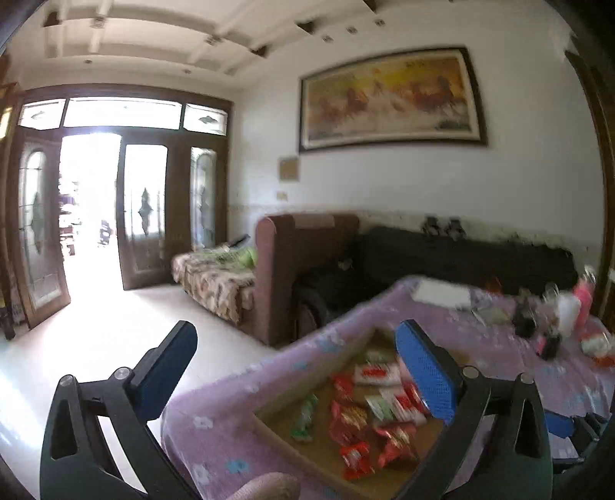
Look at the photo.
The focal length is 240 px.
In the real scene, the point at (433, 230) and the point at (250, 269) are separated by 156 cm, point to point.
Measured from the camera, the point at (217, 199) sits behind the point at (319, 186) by 88 cm.
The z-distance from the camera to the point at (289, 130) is 254 cm.
